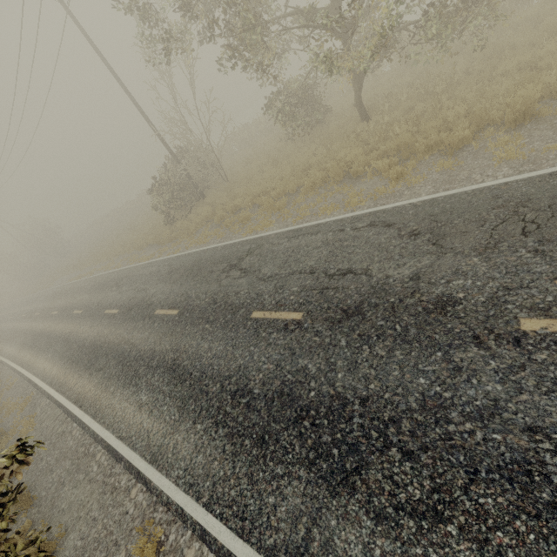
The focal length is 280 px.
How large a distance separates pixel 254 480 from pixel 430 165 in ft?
27.8

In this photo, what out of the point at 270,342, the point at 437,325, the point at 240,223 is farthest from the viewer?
the point at 240,223

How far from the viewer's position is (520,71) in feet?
27.7

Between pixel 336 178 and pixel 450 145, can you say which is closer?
pixel 450 145

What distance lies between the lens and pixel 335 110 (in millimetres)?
16016

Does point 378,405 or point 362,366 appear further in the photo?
point 362,366

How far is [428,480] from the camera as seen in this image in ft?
10.0

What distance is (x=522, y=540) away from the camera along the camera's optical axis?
2.46 m

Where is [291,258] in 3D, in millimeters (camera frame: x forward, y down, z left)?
(7758, -570, -376)

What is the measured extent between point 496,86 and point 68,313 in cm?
2258

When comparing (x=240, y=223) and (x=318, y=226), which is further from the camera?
(x=240, y=223)

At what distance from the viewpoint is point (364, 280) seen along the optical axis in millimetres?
5633

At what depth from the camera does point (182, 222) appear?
16.0 metres

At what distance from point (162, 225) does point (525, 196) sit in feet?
61.4

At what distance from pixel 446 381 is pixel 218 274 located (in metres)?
7.43

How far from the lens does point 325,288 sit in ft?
19.9

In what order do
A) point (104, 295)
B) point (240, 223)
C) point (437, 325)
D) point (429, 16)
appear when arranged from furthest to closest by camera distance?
point (104, 295) → point (240, 223) → point (429, 16) → point (437, 325)

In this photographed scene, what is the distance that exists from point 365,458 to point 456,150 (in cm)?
794

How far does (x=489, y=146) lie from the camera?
689cm

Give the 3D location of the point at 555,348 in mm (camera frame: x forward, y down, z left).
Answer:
(3234, 814, -3219)

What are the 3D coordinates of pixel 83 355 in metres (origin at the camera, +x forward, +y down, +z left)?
(11.00, 3.04, 7.72)

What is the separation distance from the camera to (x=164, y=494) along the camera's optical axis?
4.83m
